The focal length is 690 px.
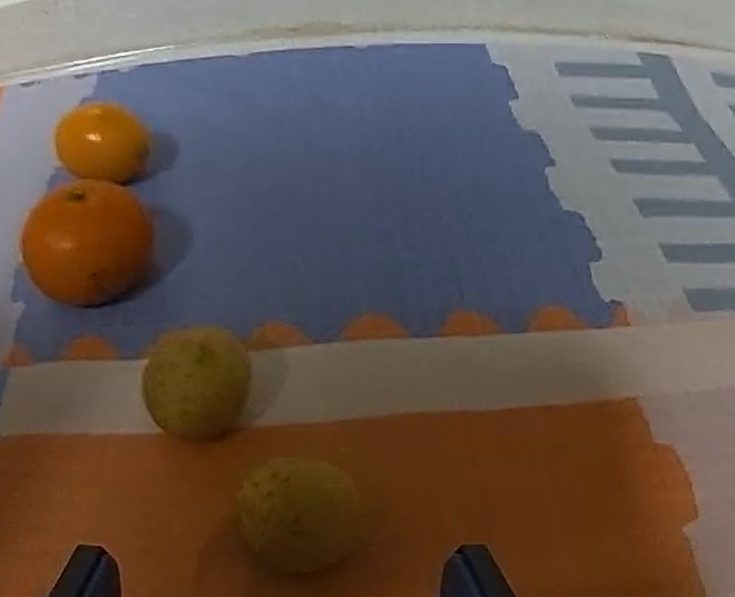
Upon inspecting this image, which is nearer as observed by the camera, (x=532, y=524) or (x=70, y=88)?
(x=532, y=524)

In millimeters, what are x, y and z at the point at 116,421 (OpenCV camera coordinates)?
(-67, 32, 172)

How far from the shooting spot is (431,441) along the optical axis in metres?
0.171

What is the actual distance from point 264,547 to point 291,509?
0.035ft

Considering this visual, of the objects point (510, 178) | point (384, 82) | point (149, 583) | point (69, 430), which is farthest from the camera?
point (384, 82)

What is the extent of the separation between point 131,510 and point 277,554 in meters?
0.043

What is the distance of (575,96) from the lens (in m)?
0.295

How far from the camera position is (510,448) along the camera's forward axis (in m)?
0.170

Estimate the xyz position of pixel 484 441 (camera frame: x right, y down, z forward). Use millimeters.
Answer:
(30, 36, 171)

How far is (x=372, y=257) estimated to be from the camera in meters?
0.218

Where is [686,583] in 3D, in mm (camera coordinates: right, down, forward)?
(79, 65, 143)

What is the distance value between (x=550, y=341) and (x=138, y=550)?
4.97 inches

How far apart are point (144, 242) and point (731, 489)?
0.181 metres

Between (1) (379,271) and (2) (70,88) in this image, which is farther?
(2) (70,88)

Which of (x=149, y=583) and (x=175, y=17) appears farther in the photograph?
(x=175, y=17)

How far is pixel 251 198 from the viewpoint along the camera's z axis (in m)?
0.237

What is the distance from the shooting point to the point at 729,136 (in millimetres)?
284

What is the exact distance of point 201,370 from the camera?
15.5cm

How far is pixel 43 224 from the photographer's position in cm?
18.6

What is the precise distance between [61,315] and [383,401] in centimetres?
10.4

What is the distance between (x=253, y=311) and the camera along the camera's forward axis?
20.1cm

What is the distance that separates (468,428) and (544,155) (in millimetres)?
132

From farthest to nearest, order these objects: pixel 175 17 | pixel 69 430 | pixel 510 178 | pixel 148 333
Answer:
pixel 175 17, pixel 510 178, pixel 148 333, pixel 69 430
